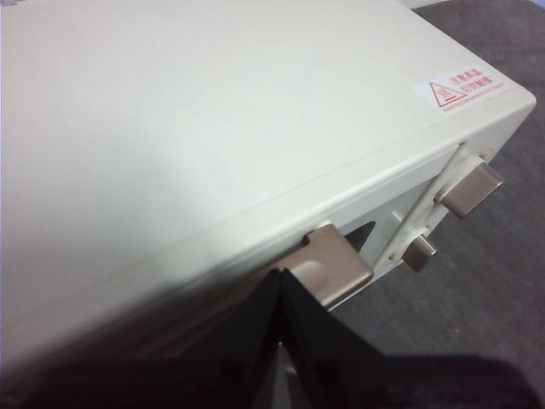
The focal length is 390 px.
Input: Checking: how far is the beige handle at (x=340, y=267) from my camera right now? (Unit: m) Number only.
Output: 0.132
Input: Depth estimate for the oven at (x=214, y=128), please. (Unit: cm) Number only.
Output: 14.7
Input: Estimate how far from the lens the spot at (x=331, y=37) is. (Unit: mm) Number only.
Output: 192
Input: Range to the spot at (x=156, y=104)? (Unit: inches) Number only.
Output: 6.0
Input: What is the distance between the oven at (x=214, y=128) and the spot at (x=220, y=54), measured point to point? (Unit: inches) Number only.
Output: 1.8
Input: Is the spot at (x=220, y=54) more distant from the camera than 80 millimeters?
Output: Yes.
